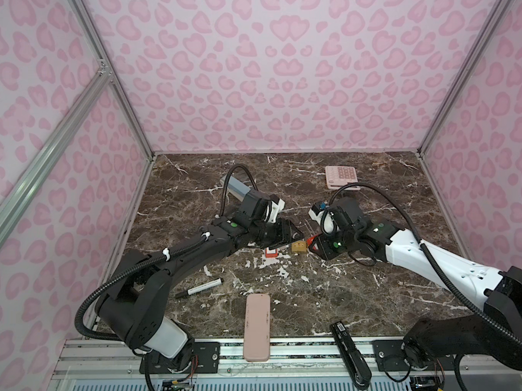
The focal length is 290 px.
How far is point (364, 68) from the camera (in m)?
0.986
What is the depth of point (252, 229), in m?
0.709
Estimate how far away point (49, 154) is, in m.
0.683
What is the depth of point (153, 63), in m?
0.966
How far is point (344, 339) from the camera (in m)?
0.744
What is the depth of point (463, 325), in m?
0.530
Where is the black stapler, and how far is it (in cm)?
(356, 363), 69.6 cm
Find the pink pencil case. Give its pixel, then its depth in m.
(257, 304), 0.818 m
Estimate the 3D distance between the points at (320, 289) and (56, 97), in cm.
90.6
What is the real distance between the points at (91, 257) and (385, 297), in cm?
90.4
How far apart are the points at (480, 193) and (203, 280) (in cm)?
94.5
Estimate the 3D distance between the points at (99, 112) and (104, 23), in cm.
27.0
